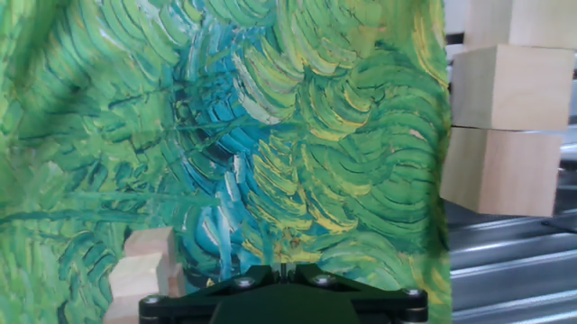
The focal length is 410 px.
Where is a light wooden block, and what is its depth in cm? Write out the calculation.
Location: (139, 274)
Edge pixels: (109, 277), (169, 273)
Span in pixels = √((169 - 109)² + (277 - 273)²) = 60 px
True span ≈ 4.1 cm
Depth = focal length · true span / span in pixels = 410 · 4.1 / 60 = 28.0 cm
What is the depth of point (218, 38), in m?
0.312
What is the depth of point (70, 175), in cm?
31.3
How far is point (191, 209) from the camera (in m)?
0.327
